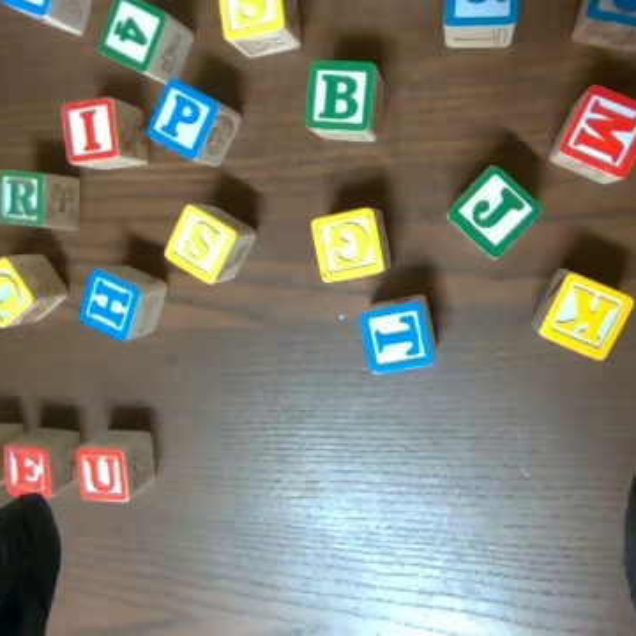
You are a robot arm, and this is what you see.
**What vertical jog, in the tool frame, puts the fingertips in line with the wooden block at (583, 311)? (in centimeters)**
down: 2.9 cm

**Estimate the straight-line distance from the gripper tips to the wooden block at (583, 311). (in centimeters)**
19.0 cm

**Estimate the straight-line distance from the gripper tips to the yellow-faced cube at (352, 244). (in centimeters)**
18.3 cm

